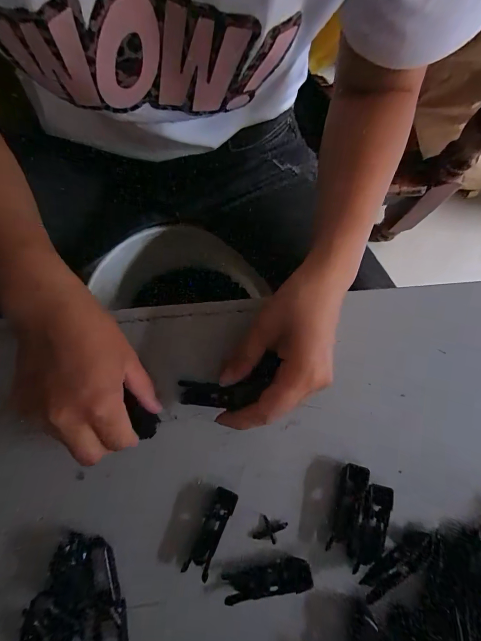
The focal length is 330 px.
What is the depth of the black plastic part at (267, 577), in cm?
25.1
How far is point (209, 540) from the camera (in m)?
0.25
